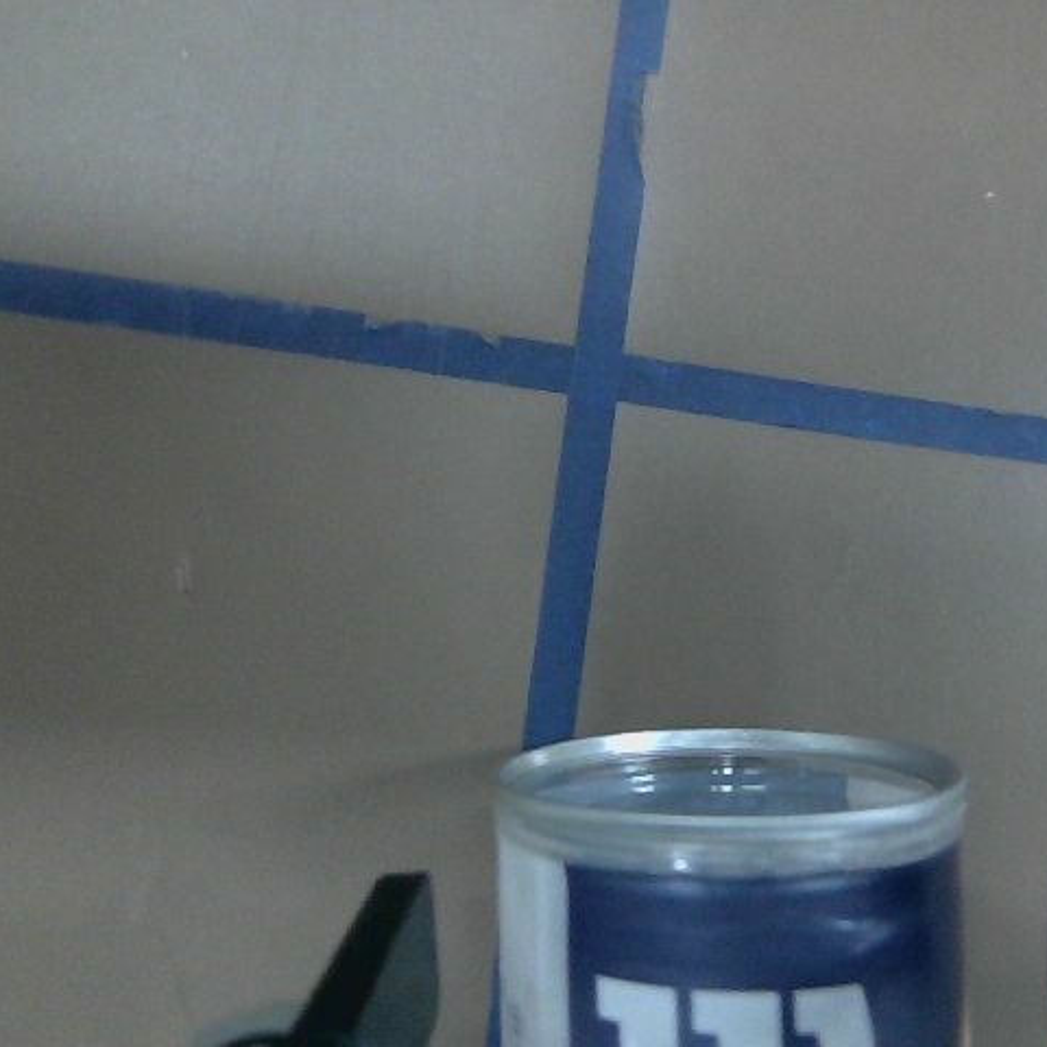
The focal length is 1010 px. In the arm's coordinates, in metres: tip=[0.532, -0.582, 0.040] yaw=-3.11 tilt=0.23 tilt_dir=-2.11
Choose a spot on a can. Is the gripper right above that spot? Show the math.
Can: pixel (775, 943)
Where the gripper would land: (698, 837)
Error right in the picture ≈ 0.011 m
Error up in the picture ≈ -0.016 m
Picture right, in the arm's axes = (cos(yaw), sin(yaw)) = (cos(-3.11), sin(-3.11)) = (-1.000, -0.032)
Picture up, in the arm's axes = (-sin(yaw), cos(yaw)) = (0.032, -1.000)
Move = error right · picture right + error up · picture up = 0.011 · (-1.000, -0.032) + (-0.016) · (0.032, -1.000) = (-0.012, 0.016) m
New position = tip + move = (0.532, -0.582) + (-0.012, 0.016) = (0.520, -0.566) m
Length of the move = √((-0.012)² + 0.016²) = 0.02000 m
Lined up (within 0.02 m)? 0.02000 ≥ 0.02, so no
